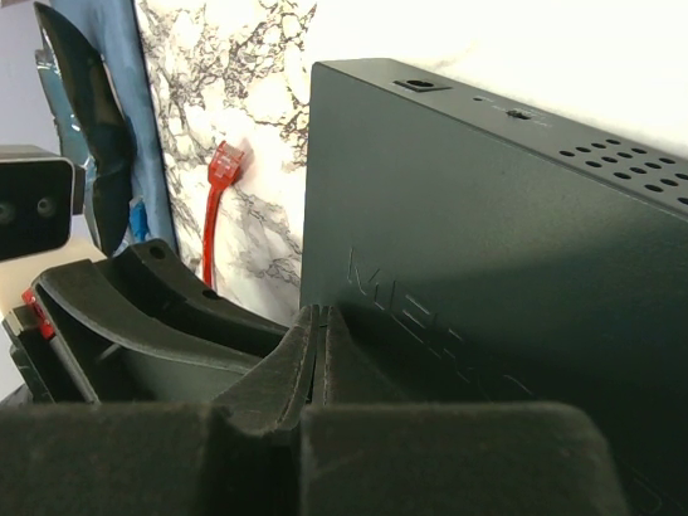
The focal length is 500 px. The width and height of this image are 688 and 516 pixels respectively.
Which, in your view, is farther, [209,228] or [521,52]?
[209,228]

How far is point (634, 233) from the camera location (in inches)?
2.82

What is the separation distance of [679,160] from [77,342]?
0.18 m

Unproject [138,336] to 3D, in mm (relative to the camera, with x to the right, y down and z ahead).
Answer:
(-70, 27, 168)

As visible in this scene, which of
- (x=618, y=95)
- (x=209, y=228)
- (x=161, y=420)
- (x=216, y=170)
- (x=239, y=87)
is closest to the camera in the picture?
(x=161, y=420)

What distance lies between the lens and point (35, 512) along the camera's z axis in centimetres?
3.0

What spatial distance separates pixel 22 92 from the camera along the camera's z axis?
1.798ft

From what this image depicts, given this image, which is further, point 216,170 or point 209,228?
point 209,228

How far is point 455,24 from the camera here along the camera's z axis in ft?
0.39

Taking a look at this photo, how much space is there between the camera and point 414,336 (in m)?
0.12

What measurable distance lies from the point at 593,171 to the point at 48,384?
0.19 m

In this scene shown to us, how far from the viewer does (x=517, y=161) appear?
0.09 meters

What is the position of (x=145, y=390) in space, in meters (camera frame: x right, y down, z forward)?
(-0.071, 0.047, 0.176)

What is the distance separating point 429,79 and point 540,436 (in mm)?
103

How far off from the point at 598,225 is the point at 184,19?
0.25 meters

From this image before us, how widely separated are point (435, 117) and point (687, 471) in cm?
7.3

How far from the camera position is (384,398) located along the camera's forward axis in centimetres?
8.1

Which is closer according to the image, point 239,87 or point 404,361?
point 404,361

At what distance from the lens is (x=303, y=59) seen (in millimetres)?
174

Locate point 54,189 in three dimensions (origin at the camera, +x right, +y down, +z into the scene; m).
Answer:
(-0.120, -0.028, 0.203)

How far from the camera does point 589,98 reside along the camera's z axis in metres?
0.10

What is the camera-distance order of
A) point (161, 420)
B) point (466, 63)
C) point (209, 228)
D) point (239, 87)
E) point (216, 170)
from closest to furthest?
1. point (161, 420)
2. point (466, 63)
3. point (239, 87)
4. point (216, 170)
5. point (209, 228)

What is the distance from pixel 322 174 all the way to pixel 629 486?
9.9 cm
